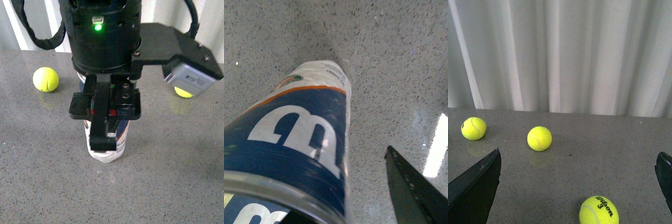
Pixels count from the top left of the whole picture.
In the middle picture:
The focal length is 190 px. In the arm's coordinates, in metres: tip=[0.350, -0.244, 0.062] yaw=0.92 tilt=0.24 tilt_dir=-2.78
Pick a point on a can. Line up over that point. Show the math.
Can: at (286, 140)
Spot straight below the gripper: (377, 85)
Gap right in the image ~ -0.027 m
Gap up in the image ~ 0.021 m, ignoring height (the point only appears below the landing spot because of the viewpoint)
Image right, in the arm's axes = (cos(yaw), sin(yaw)) = (cos(0.92), sin(0.92)) = (0.606, 0.796)
Image up, in the arm's axes = (-sin(yaw), cos(yaw)) = (-0.796, 0.606)
Move = gap right * image right + gap up * image up = -0.027 * (0.606, 0.796) + 0.021 * (-0.796, 0.606) = (-0.033, -0.009) m
New position = tip + move = (0.350, -0.244) + (-0.033, -0.009) = (0.317, -0.253) m
Length of the move = sqrt((-0.033)**2 + (-0.009)**2) = 0.034 m
Lined up before the move (within 0.02 m)? 0.034 >= 0.02, so no
